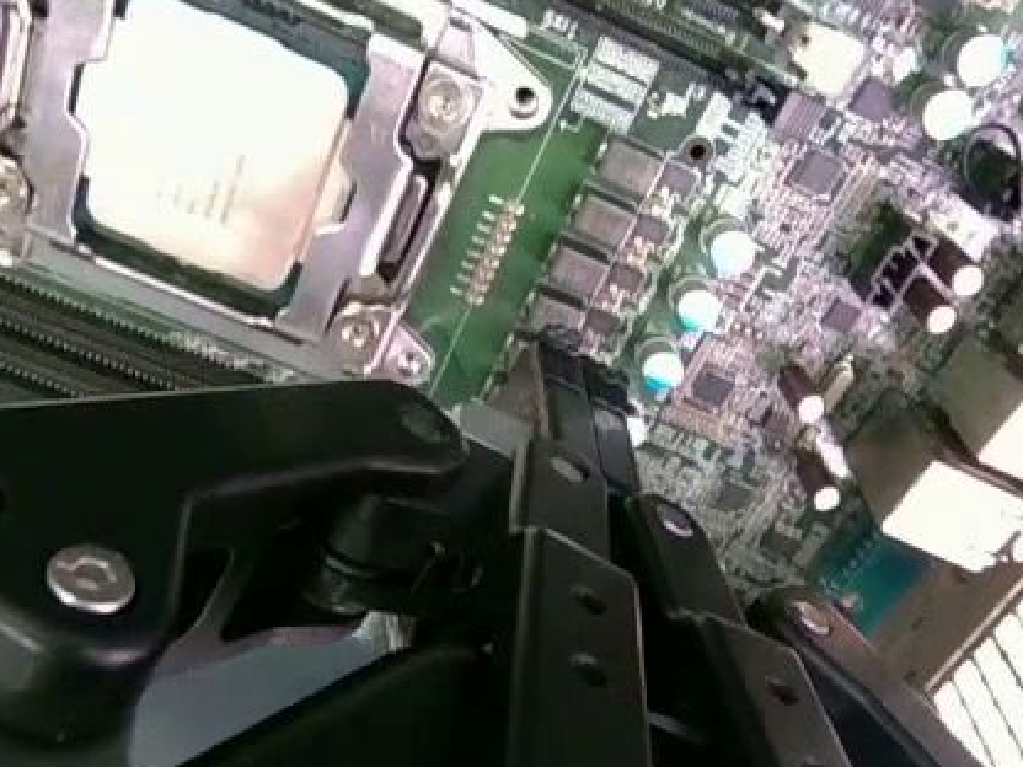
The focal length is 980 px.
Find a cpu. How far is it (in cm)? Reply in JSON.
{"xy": [217, 141], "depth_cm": 16.9}
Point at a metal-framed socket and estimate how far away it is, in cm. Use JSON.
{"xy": [438, 104], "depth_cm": 16.7}
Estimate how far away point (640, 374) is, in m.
0.19
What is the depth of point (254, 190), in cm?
17.3
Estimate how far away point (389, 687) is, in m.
0.08
